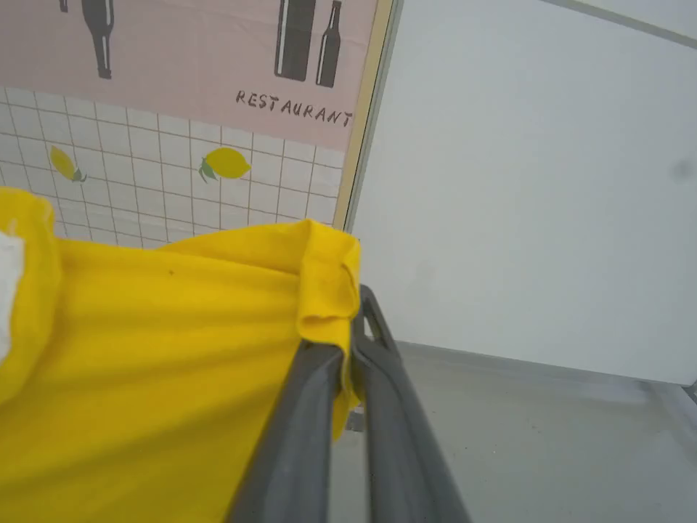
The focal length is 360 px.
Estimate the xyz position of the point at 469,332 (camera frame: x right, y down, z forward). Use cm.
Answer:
(33.9, 19.9, 101.9)

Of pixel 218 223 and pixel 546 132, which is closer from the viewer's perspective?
pixel 218 223

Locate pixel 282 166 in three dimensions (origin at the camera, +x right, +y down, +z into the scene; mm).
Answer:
(-107, -153, 575)

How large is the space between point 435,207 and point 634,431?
87.8 centimetres

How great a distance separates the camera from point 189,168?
1.886 feet

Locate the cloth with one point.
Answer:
(147, 349)

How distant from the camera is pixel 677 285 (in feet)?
3.113

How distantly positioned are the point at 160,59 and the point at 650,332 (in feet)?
4.407

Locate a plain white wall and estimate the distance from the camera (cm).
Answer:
[559,181], 80.2 cm

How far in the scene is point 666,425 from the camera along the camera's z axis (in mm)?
1051

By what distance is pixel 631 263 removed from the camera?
913mm

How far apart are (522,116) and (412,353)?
2.195 ft

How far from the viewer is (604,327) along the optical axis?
1017 mm

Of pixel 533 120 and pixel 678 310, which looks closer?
pixel 533 120

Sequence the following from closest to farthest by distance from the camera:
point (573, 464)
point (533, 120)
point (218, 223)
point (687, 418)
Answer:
point (218, 223), point (533, 120), point (573, 464), point (687, 418)

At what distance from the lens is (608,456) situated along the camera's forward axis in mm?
935

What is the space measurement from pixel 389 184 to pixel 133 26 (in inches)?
20.95

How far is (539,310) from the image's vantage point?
98.2 centimetres

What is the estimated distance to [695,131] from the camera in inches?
29.62
